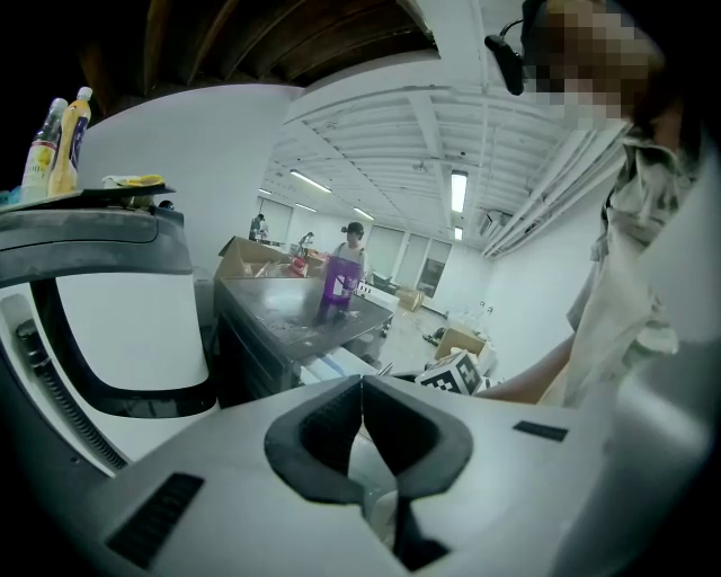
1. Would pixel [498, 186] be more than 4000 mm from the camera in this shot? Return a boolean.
False
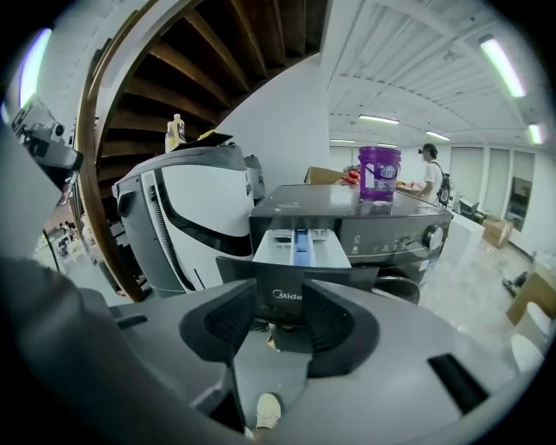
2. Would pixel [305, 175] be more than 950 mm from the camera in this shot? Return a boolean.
True
